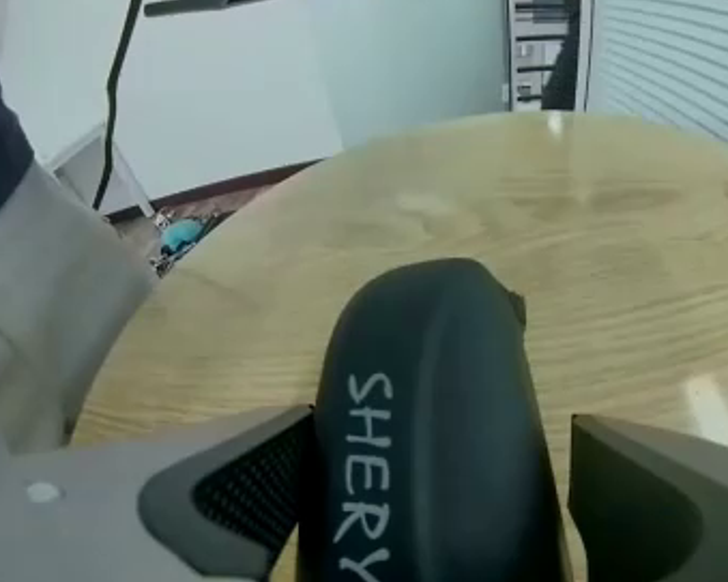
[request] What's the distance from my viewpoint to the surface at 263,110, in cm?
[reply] 174.2
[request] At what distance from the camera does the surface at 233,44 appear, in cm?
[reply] 147.0
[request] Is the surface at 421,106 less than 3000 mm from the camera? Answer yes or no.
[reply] Yes
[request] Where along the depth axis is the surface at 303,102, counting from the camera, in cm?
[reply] 167.9
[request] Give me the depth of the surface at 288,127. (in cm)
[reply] 180.9
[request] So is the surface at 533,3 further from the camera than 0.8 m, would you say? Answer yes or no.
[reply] Yes
